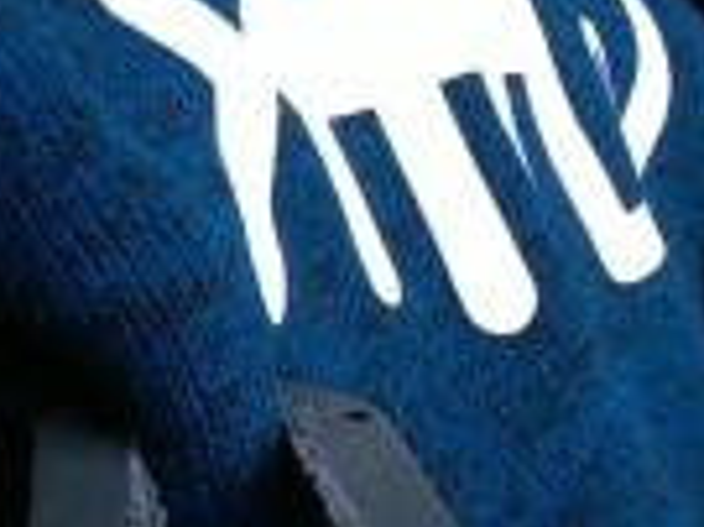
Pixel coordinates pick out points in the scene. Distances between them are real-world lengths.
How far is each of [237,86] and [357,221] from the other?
0.028m

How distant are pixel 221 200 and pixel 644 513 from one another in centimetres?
10.5

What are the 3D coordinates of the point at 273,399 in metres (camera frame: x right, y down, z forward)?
(-0.007, 0.012, 0.100)

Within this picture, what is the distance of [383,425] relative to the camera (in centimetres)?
10.0

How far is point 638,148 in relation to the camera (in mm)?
224

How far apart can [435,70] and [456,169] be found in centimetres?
1.6

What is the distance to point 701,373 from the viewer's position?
0.213 metres

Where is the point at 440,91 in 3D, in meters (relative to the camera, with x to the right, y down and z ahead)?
(0.012, -0.026, 0.184)

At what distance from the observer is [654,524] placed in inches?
7.45

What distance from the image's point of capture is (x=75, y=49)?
10.2 cm

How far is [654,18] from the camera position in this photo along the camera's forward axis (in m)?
0.239

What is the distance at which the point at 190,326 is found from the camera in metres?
0.094

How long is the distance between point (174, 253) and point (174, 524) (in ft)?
0.075

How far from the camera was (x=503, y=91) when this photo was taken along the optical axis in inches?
7.74

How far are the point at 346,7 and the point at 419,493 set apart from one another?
0.102 metres

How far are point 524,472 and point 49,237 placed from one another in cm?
9.9

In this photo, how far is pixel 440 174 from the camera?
0.177 m

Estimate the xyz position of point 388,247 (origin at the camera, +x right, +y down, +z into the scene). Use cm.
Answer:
(0.4, -0.2, 16.0)
